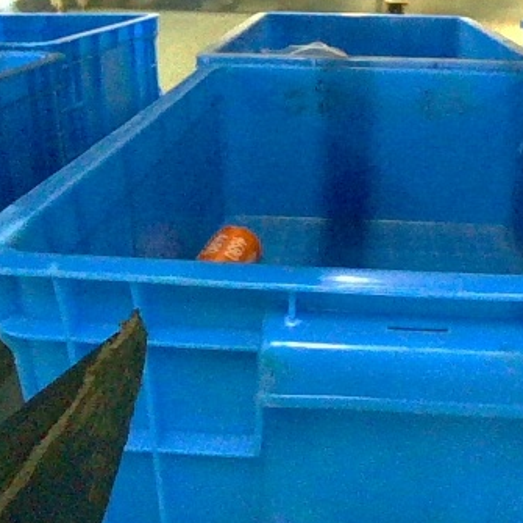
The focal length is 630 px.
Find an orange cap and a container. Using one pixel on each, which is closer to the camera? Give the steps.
Orange cap: at (227, 244), depth: about 49.4 cm
Container: at (420, 367), depth: about 20.1 cm
Depths: 20.1 < 49.4
Closer: container
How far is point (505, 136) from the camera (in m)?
0.595
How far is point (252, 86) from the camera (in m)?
0.592
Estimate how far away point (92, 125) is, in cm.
77.1
